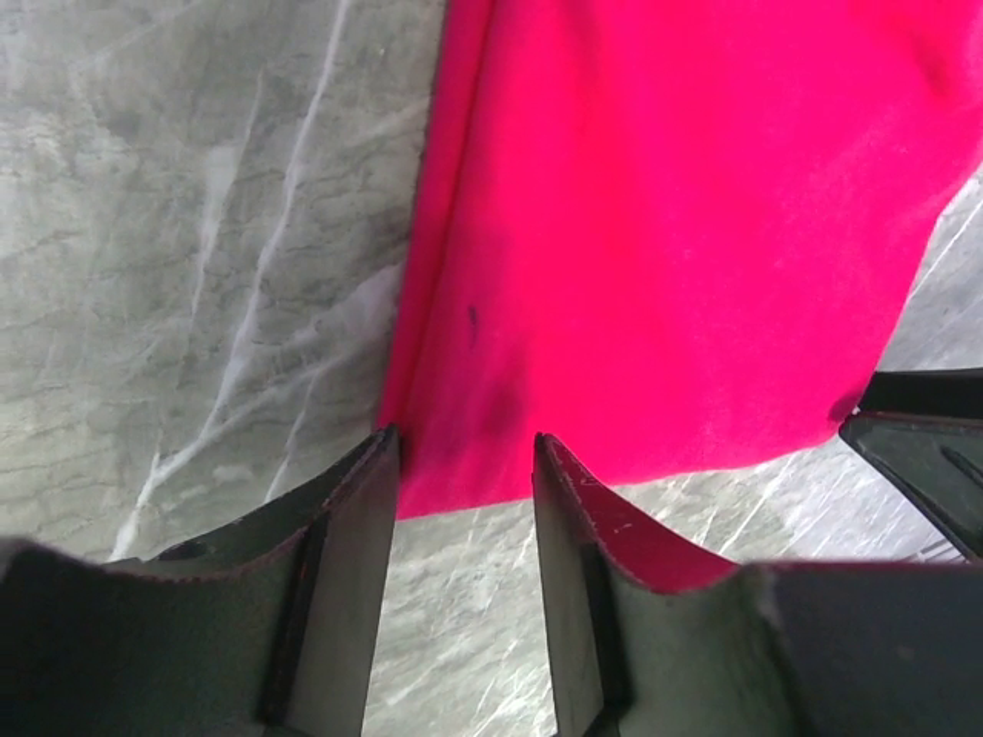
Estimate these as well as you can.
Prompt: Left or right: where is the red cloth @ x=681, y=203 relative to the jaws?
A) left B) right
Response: B)

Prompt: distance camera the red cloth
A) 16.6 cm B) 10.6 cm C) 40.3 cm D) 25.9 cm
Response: A)

